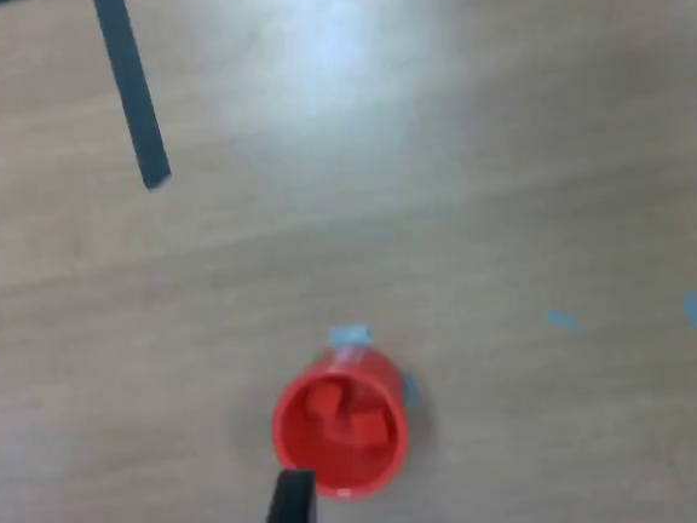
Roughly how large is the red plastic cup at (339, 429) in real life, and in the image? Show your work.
Real span ≈ 10.5 cm
Opposite edges: (331, 350), (346, 498)
Span in the image = sqrt((346 - 331)^2 + (498 - 350)^2) = 149 px
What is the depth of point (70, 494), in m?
0.63
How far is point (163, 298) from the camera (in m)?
0.59
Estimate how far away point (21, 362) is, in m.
0.62
